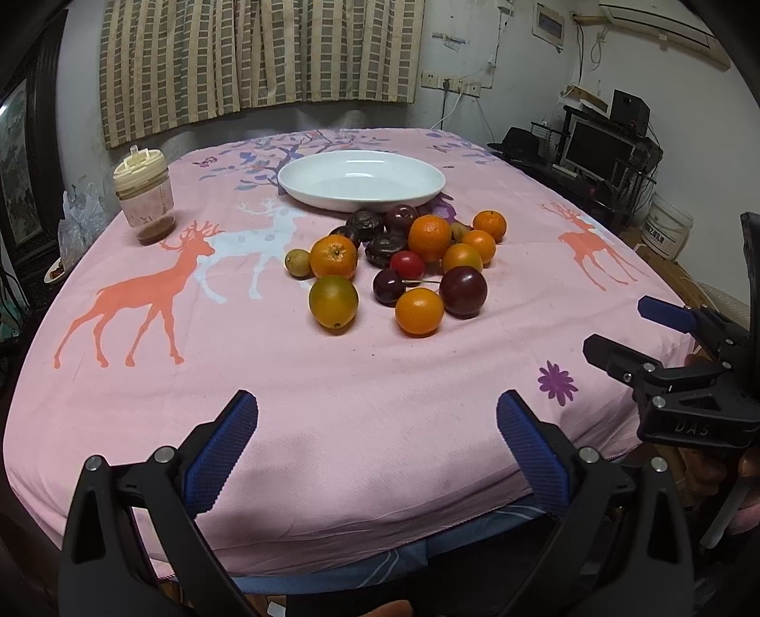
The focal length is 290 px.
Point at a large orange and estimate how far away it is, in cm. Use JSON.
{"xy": [333, 253], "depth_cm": 24.4}
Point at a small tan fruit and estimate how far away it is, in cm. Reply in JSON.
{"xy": [297, 260], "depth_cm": 25.6}
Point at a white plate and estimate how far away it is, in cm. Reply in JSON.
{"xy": [341, 181], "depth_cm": 45.2}
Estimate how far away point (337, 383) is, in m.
0.184
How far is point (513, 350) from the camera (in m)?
0.198
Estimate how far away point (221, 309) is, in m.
0.230
